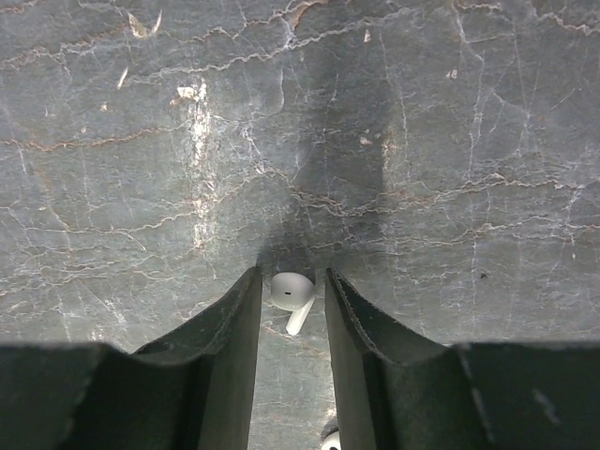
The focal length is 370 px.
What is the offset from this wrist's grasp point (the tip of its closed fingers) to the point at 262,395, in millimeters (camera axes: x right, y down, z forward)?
(-16, 64, 33)

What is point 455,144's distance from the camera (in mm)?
127

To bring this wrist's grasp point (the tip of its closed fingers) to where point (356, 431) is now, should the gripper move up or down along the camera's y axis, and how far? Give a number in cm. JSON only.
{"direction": "down", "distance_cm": 2.2}

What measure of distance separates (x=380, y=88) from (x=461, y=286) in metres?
0.09

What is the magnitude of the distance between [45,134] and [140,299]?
77 millimetres

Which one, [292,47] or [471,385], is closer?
[471,385]

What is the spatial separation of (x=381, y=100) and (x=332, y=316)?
0.07 meters

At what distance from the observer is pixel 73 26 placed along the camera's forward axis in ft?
0.40

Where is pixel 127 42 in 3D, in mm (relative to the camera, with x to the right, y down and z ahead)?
(-58, -62, 122)

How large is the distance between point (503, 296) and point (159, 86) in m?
0.15

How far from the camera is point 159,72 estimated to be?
0.12 metres

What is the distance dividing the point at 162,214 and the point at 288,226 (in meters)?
0.05

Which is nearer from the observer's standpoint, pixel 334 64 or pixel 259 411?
pixel 334 64

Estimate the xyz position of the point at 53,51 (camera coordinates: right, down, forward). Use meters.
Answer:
(-0.084, -0.060, 0.125)

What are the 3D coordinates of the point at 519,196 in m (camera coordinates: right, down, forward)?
(0.081, -0.011, 0.132)

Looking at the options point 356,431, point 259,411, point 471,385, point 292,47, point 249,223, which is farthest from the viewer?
point 259,411

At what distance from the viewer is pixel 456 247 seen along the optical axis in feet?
0.47

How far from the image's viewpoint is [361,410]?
0.227 feet

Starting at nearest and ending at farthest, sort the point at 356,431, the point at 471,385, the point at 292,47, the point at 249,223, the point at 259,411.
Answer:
the point at 471,385, the point at 356,431, the point at 292,47, the point at 249,223, the point at 259,411

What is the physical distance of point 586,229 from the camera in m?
0.14

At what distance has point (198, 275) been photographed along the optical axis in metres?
0.16

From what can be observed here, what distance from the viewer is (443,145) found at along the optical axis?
0.418 feet

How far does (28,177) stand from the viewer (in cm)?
14.5

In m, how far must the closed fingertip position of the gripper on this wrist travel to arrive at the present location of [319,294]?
0.02

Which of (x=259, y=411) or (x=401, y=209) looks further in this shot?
(x=259, y=411)

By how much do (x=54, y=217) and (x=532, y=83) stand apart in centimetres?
18.6

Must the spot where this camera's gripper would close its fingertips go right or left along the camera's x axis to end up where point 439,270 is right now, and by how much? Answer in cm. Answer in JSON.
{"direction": "right", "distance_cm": 5.9}
